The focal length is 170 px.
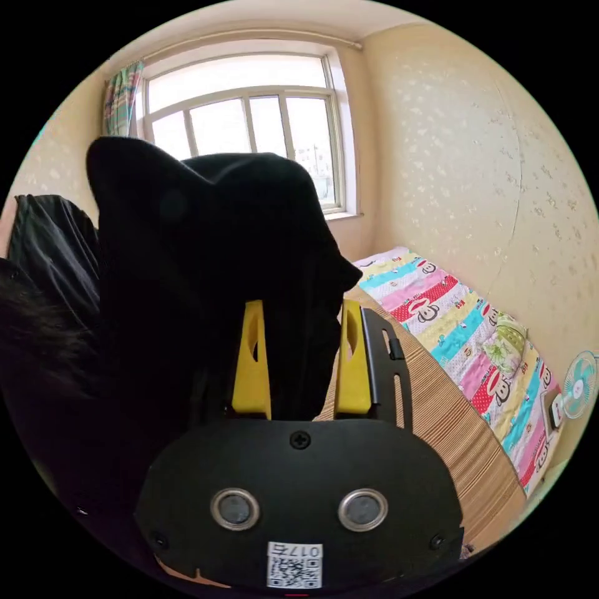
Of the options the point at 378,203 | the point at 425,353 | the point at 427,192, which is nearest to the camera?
the point at 425,353

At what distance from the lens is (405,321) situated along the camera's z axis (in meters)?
0.965

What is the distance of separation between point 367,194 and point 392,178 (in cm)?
34.1

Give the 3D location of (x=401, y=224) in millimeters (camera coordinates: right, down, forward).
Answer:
(1132, -864, 1564)

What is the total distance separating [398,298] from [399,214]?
1.077 meters

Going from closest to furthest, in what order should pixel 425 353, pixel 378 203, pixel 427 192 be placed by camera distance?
pixel 425 353 < pixel 427 192 < pixel 378 203

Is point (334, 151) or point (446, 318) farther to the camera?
point (334, 151)

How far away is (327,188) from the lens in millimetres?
1689

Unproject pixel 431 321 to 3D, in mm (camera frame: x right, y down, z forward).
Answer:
(874, 103, 927)

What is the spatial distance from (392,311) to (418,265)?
2.462 ft

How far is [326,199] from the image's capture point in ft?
5.803

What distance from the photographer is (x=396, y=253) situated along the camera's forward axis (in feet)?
5.147

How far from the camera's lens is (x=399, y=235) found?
165.7 cm

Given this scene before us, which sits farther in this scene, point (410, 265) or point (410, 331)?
point (410, 265)

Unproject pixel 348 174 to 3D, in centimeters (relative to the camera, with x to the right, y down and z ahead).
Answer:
(55.6, -140.0, 151.1)

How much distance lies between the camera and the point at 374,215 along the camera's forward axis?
1.789m

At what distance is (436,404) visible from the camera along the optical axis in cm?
57.3

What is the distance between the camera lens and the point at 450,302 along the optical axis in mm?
1002

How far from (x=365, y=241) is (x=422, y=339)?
1488mm

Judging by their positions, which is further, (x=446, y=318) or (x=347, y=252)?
(x=347, y=252)

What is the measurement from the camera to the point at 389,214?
1.652 m

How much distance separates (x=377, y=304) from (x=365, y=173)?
1.461 meters

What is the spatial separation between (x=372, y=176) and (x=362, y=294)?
4.660 ft
